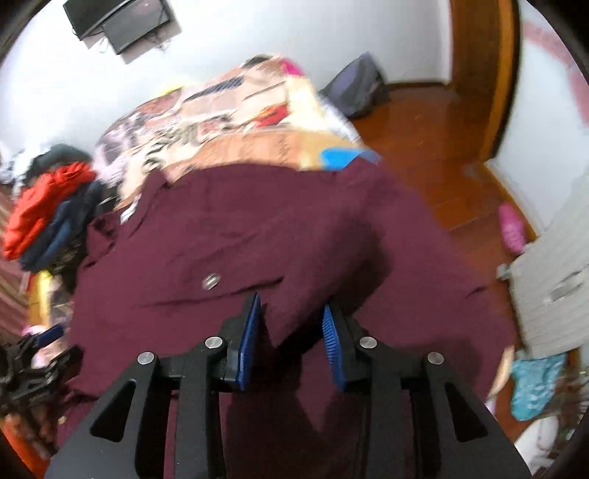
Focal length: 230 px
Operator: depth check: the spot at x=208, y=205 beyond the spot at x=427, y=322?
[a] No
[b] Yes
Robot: [b] Yes
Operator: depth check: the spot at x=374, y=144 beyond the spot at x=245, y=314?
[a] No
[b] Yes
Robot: [b] Yes
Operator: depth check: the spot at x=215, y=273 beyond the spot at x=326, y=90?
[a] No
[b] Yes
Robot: [a] No
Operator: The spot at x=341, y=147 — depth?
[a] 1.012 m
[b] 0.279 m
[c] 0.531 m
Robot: [b] 0.279 m
